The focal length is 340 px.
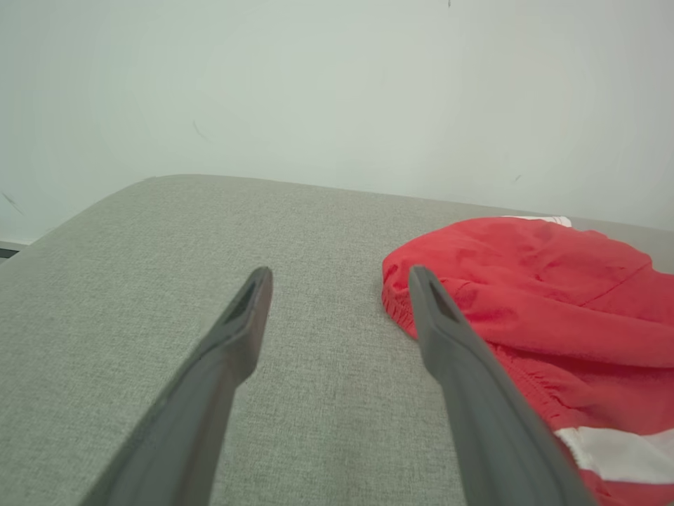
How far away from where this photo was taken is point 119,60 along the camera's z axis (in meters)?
0.579

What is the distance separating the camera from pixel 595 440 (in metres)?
0.167

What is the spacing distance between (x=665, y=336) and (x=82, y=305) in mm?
392

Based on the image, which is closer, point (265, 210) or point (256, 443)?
point (256, 443)

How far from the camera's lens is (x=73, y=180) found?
69.3 centimetres

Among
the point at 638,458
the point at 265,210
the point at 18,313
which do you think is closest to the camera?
the point at 638,458

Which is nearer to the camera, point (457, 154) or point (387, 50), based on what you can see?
point (387, 50)

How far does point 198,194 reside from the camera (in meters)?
0.425

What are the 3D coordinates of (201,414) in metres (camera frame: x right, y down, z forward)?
(-0.026, 0.031, 0.062)

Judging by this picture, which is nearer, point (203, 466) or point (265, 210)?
point (203, 466)

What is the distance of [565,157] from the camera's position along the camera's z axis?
0.591m

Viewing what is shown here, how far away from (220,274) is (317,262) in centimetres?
8.3

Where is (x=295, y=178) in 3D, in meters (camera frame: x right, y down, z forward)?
(-0.079, -0.141, 0.649)

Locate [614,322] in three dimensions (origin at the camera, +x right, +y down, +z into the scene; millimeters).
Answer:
(167, 41, 196)

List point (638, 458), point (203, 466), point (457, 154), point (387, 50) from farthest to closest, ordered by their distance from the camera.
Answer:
1. point (457, 154)
2. point (387, 50)
3. point (638, 458)
4. point (203, 466)

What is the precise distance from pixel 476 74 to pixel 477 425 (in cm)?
61.1

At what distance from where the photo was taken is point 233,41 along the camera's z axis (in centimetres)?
55.2

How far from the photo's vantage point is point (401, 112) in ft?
1.903

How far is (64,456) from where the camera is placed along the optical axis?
0.162 m

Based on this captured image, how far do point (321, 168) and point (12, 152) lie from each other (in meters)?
0.645

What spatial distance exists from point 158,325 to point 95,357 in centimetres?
4.1

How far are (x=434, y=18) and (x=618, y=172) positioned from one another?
1.380 ft

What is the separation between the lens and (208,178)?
1.592 feet
